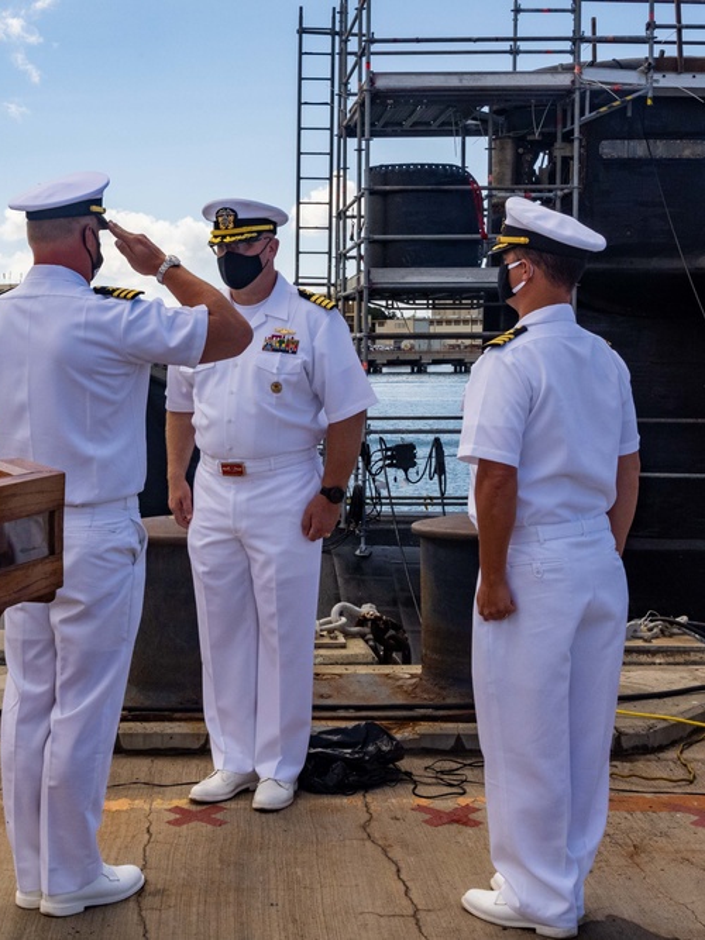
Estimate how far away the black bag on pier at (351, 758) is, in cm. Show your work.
Opposite edges: (300, 773), (405, 752)
Actual size: about 40.9 cm
Size in the image = sqrt((405 - 300)^2 + (773 - 752)^2) = 107 px
Focal length: about 1310 px
Distance = focal length * actual size / size in the image = 1310 * 40.9 / 107 = 500.7 cm
